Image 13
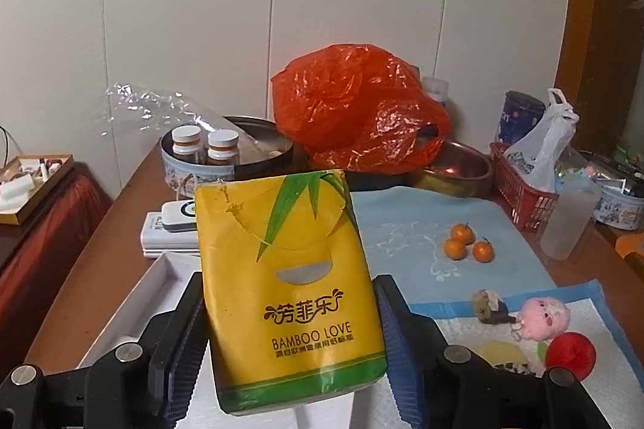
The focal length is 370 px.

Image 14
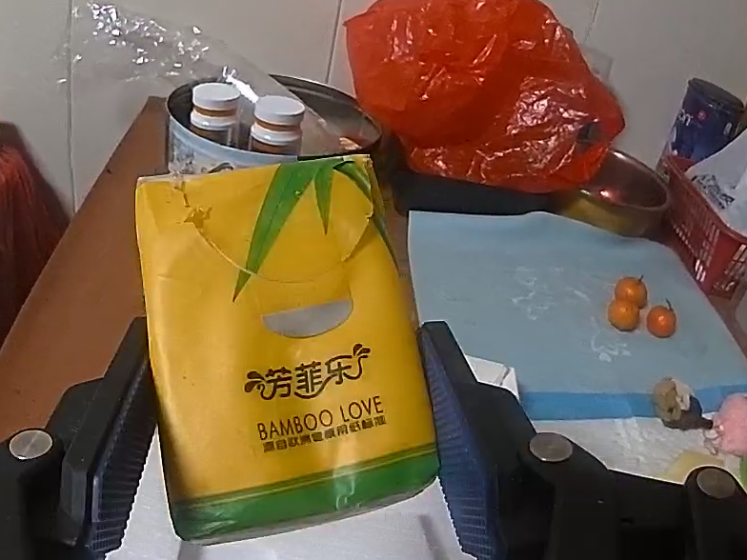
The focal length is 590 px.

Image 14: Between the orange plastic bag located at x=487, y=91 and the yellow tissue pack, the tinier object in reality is the yellow tissue pack.
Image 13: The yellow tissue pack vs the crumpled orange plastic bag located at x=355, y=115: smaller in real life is the yellow tissue pack.
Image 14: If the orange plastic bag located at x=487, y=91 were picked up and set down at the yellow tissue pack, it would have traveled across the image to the left.
